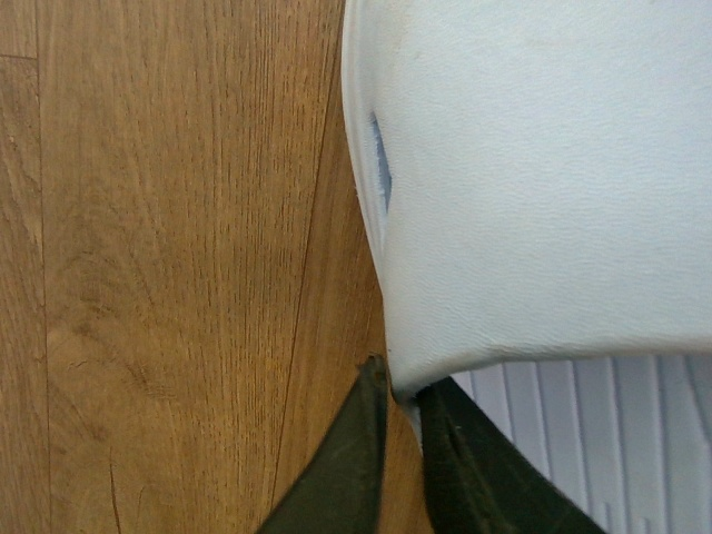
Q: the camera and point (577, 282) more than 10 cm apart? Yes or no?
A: no
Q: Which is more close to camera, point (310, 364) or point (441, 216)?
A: point (441, 216)
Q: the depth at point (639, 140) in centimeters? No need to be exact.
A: around 6 cm
